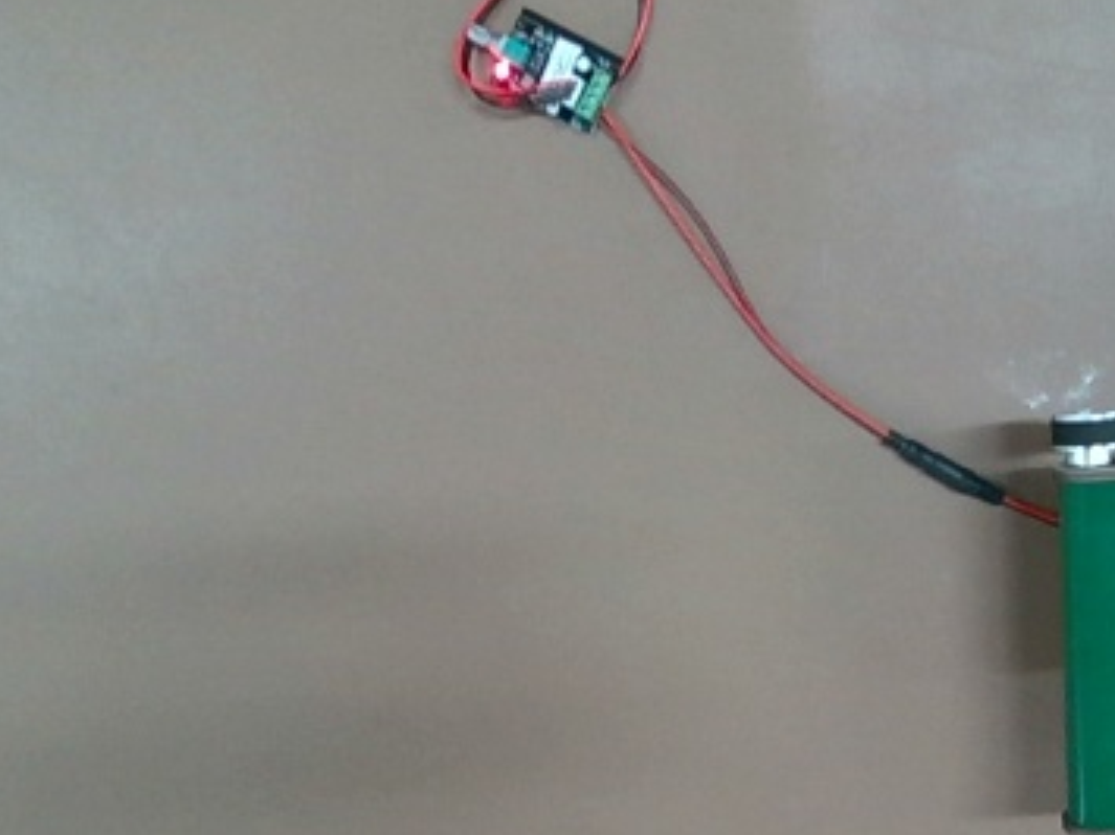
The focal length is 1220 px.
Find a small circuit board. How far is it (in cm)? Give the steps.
Pixel: (563, 67)
Edges: (501, 44), (608, 97)
Apparent span = √((608 − 501)² + (97 − 44)²) = 119 px
Real span ≈ 5.1 cm
Distance = focal length × real span / apparent span = 1220 × 5.1 / 119 = 52.3 cm
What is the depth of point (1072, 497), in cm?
48.8
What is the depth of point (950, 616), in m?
0.568
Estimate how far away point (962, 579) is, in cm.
56.4
